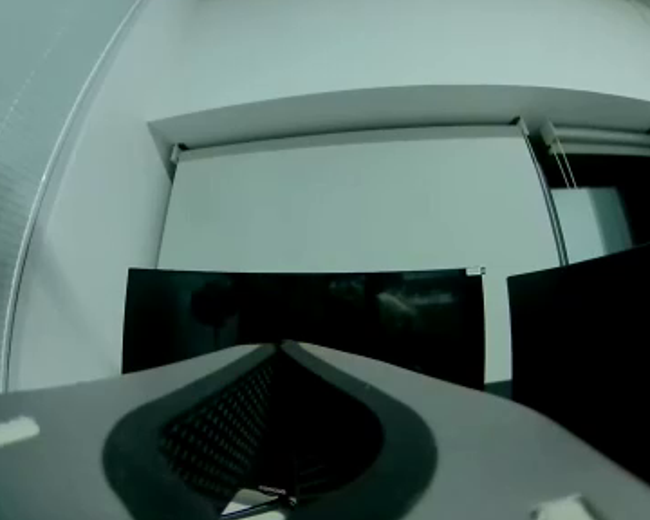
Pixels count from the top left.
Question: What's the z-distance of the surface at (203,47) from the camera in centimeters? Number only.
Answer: 82.1

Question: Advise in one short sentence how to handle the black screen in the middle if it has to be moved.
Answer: Hold it by its edges or stand and avoid pressing on the screen.

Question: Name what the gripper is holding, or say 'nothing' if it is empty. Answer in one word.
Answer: Nothing

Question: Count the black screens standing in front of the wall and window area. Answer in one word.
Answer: Two

